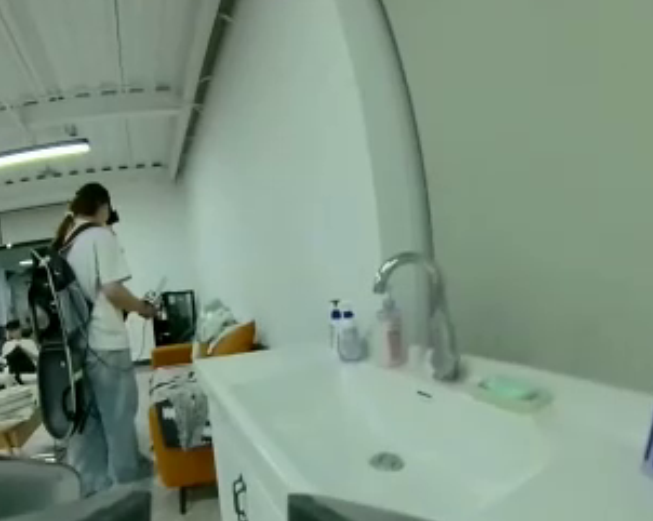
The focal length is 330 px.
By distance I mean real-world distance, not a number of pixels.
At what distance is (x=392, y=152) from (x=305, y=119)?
421 mm

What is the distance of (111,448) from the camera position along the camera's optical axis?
3.674 ft

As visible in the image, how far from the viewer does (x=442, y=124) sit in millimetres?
941

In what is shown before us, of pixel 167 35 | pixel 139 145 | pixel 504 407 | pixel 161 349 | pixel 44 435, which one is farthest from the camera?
pixel 139 145

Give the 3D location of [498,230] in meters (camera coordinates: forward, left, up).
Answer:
(0.819, -0.419, 0.082)

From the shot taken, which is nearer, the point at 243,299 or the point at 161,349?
the point at 243,299

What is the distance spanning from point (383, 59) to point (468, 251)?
2.088 feet

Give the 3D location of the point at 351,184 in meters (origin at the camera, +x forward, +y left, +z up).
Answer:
(1.033, -0.078, 0.228)

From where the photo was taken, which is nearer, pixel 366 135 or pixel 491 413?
pixel 491 413

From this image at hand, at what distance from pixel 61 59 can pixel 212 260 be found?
203.5 centimetres

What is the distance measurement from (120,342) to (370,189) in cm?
118.6

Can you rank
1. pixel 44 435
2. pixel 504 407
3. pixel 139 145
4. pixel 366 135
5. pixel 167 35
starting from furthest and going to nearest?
pixel 139 145, pixel 167 35, pixel 44 435, pixel 366 135, pixel 504 407

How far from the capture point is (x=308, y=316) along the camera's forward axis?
1.304 m

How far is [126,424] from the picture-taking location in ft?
3.820

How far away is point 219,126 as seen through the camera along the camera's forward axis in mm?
2301

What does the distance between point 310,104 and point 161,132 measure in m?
2.843

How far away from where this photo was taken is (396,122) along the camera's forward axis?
3.310 feet

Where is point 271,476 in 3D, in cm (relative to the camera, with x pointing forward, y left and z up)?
(32.3, 5.2, -24.8)

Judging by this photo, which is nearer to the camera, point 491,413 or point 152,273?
point 491,413

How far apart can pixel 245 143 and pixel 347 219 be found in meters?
1.084

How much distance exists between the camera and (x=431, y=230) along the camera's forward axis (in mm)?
1004

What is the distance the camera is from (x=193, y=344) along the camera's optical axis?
99.59 inches

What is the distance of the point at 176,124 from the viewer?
3.171 m
